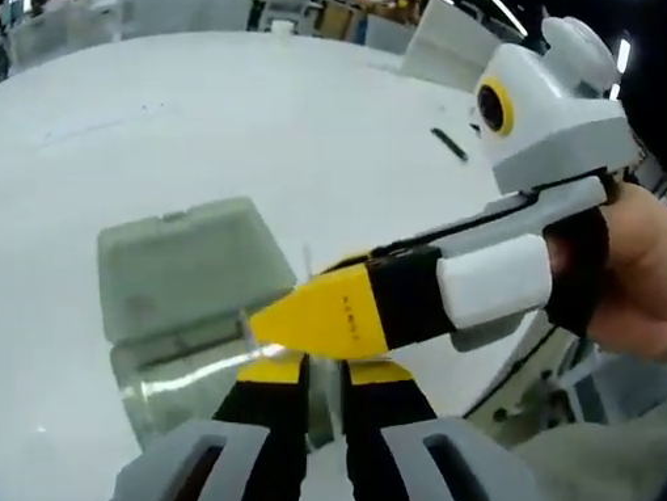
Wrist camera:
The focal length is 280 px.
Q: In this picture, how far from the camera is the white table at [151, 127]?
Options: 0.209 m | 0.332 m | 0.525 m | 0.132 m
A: 0.332 m
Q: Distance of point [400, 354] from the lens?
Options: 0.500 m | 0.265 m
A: 0.265 m
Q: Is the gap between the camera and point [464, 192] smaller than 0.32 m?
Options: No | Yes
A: No
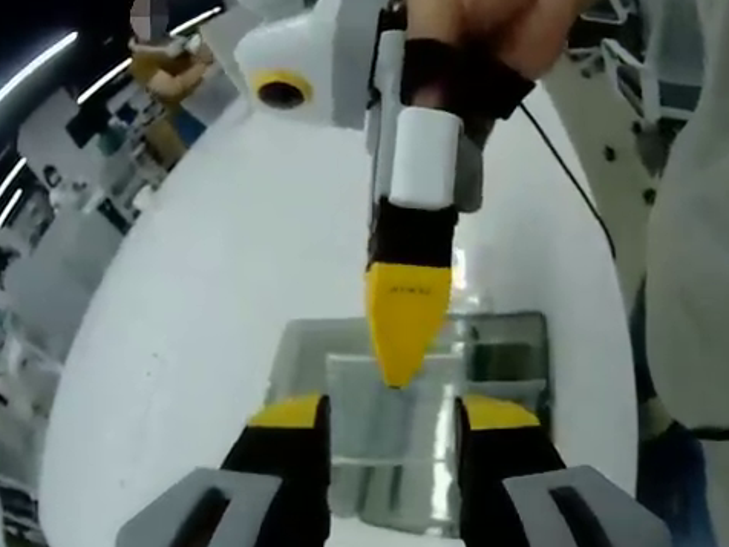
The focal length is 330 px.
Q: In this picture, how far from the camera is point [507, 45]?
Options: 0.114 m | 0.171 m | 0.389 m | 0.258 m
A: 0.114 m
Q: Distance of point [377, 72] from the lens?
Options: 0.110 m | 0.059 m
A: 0.110 m
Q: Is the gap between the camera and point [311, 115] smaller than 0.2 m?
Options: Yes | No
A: Yes
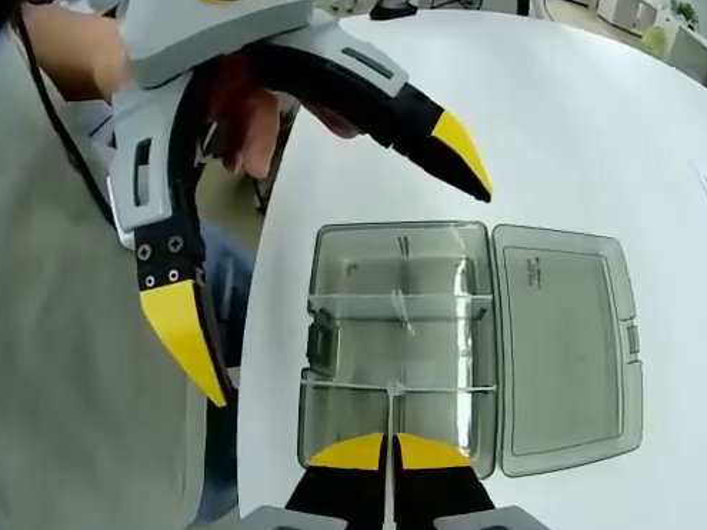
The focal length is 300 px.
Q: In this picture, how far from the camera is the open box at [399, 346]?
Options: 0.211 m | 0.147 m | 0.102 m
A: 0.211 m
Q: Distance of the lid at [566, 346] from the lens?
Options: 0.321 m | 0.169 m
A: 0.169 m
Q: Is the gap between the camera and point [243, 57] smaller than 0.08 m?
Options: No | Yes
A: No
